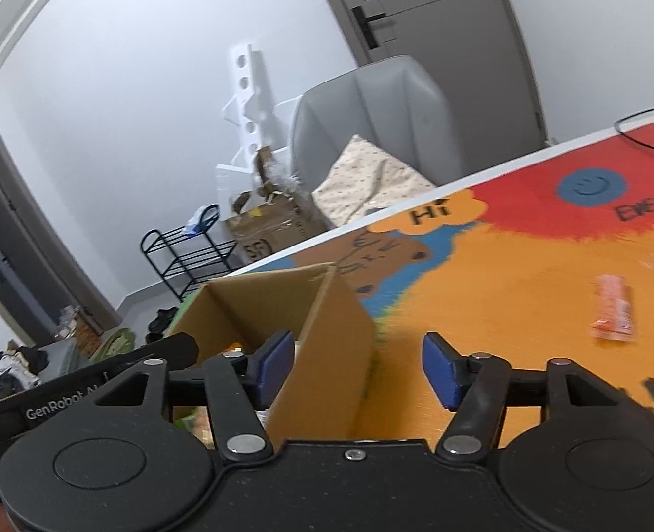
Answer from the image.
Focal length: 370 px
What depth would a depth sensor at the camera report for the orange snack packet located at 613,313 in inches?
About 8.4 inches from the camera.
what is distance of the spot at pixel 132,280 to the camera
Measure in inches.
Around 103.0 inches.
How far is the box located at 314,343 from me, looking through this camera in inches?
About 9.6 inches from the camera.
From the orange snack packet located at 613,313, how far is the box located at 314,343 in inches?
Best guess: 8.8 inches.
How far away does the spot at pixel 516,87 sit from the point where this was shot in inches?
About 64.1 inches from the camera.
